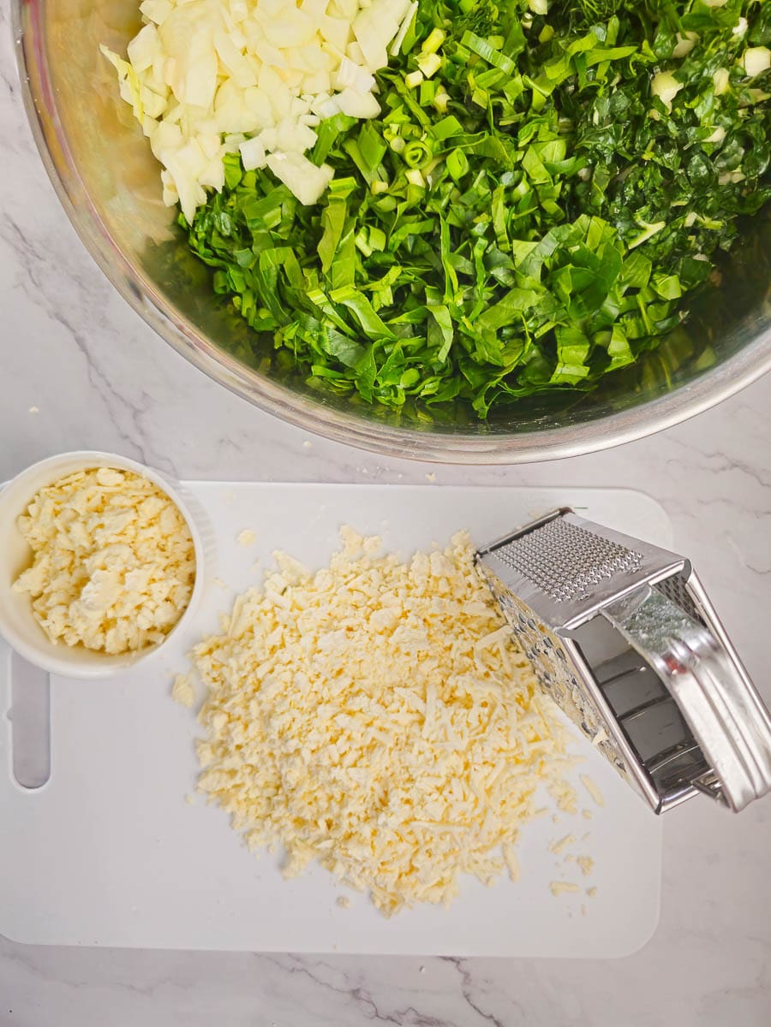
Prompt: depth from camera for the crumbled feta cheese at column 379, row 723
Report lengths in m. Reply in plain English.
Response: From where the picture was taken, the crumbled feta cheese at column 379, row 723 is about 0.56 meters away.

Prompt: depth from camera for the cutting board hole at column 30, row 723
Report lengths in m. Reply in plain English.
Response: From where the picture was taken, the cutting board hole at column 30, row 723 is about 0.60 meters away.

Prompt: depth from camera for the spot at pixel column 212, row 55
Report lengths in m. Reply in plain English.
Response: From where the picture was taken, the spot at pixel column 212, row 55 is about 0.46 meters away.

Prompt: depth from camera for the spot at pixel column 322, row 706
Report lengths in m. Reply in plain English.
Response: From where the picture was taken, the spot at pixel column 322, row 706 is about 0.56 meters away.

